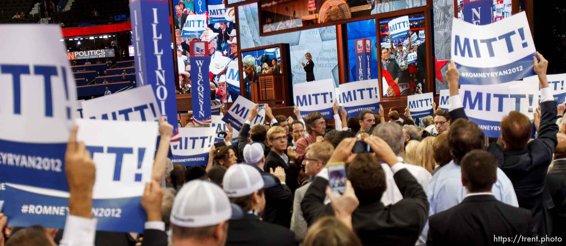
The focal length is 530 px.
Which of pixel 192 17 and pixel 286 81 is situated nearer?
pixel 286 81

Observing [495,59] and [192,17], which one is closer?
[495,59]

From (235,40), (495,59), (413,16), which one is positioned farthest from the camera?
(235,40)

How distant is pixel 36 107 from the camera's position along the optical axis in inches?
79.7

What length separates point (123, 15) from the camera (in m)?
31.9

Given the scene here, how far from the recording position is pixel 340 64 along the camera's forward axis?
16.0 metres

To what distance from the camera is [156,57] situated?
4.17 m

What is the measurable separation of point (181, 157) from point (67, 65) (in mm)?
3869

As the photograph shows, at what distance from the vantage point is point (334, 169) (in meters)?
2.15

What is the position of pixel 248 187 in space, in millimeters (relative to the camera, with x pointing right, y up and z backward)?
(-154, -286, -2357)

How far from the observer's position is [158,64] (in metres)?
4.17

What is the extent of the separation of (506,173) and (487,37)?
1.32m

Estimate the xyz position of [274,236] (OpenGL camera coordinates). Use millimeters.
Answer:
(-33, -459, -2166)

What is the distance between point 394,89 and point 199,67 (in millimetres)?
8079

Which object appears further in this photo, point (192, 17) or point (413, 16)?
point (192, 17)

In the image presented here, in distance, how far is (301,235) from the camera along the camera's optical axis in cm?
327

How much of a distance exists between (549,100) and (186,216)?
2.71 metres

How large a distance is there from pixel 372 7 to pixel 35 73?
39.4ft

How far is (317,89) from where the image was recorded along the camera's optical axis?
302 inches

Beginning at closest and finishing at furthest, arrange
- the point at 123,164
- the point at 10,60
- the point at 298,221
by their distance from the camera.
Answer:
the point at 10,60 → the point at 123,164 → the point at 298,221

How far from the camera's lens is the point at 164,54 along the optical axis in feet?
13.8

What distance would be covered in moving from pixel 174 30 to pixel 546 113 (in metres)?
18.4

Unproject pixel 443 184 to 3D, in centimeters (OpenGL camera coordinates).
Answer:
(92, -35, -307)
